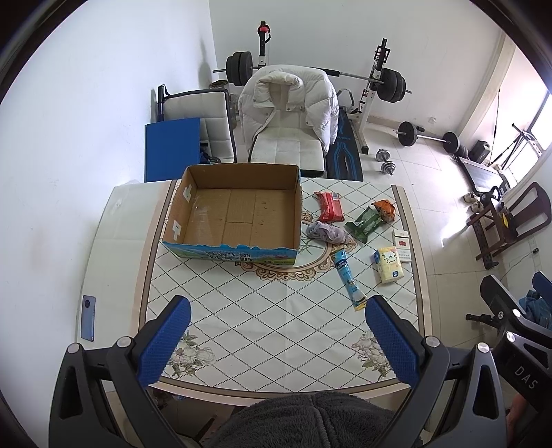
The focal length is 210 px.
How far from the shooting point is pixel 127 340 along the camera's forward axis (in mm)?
69

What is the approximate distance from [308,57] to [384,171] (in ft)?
4.303

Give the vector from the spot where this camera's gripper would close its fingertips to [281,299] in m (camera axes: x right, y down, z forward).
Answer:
(0.008, 0.135, 0.396)

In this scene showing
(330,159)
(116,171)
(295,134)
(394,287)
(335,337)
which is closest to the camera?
(335,337)

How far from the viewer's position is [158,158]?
921mm

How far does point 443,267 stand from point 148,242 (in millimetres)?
1917

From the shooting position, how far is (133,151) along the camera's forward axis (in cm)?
79.5

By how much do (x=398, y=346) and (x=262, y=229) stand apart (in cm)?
54.5

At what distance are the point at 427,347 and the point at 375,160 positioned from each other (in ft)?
6.857

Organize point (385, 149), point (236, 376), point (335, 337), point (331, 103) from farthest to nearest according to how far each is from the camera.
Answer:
point (385, 149)
point (331, 103)
point (335, 337)
point (236, 376)

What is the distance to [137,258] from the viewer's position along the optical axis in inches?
22.09

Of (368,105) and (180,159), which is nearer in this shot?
(180,159)

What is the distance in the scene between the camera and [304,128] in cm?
127.6

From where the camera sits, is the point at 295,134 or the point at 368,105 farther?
the point at 368,105

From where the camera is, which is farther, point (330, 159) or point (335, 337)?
point (330, 159)

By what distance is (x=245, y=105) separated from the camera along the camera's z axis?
1.138 meters

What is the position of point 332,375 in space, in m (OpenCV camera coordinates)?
(0.136, 0.361, 0.435)

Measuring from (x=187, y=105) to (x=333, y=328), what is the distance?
1183 millimetres

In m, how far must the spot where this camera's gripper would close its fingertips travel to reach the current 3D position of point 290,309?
0.417

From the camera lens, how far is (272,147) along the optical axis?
1.207 m

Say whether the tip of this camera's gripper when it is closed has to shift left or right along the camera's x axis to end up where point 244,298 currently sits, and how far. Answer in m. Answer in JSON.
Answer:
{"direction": "left", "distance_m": 0.089}

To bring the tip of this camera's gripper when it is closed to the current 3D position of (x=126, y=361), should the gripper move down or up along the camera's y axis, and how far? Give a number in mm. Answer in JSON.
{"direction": "down", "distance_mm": 18}

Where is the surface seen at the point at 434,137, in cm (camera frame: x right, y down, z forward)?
(214.7, -132.9, 207.2)

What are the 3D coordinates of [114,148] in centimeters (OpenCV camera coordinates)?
(-71.9, -37.5, 65.6)

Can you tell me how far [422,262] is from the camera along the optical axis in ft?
1.876

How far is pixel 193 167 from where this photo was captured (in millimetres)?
585

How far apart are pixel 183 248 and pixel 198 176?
10.13 inches
